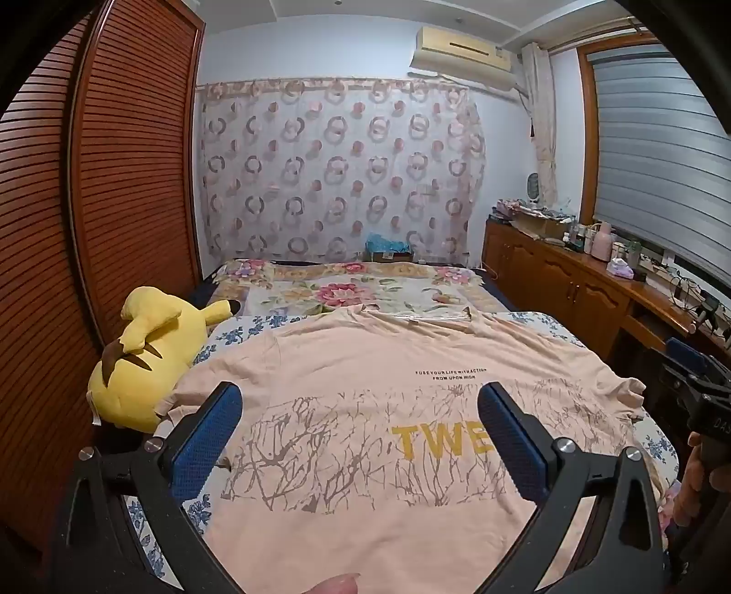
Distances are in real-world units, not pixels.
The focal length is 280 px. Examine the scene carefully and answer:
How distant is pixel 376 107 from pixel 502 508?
7.170 feet

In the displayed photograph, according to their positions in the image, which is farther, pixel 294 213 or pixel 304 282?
pixel 294 213

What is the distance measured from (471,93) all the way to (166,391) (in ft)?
8.151

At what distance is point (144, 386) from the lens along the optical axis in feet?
1.308

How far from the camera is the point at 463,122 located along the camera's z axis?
1706 mm

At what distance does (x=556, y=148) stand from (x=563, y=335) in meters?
1.986

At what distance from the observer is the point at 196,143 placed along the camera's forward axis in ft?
5.399

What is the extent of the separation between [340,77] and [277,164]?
0.817 meters

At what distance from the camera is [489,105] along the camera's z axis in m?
1.634

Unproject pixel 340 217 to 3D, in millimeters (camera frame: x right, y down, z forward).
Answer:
(-135, -664, 2017)

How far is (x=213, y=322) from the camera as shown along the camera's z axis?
2.290ft

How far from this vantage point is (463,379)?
1.117ft

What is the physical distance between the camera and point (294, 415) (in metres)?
0.281

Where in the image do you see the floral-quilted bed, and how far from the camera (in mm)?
(357, 287), 1289 mm

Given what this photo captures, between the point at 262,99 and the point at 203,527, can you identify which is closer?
the point at 203,527

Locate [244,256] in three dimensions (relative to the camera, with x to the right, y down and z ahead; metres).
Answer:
(-0.903, -0.407, 2.085)

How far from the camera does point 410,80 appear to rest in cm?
155.6

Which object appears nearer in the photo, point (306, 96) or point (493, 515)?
point (493, 515)
